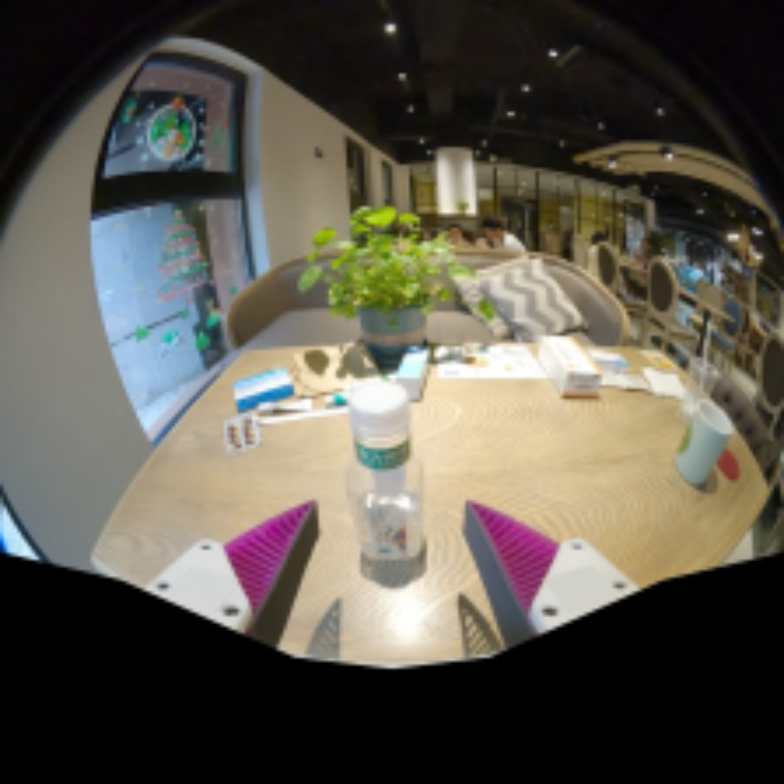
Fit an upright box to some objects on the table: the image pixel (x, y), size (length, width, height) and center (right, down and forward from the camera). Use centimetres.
clear plastic bottle: [383, 477], [5.4, 4.1, 16.1], [-0.5, 7.8, 22.2] cm

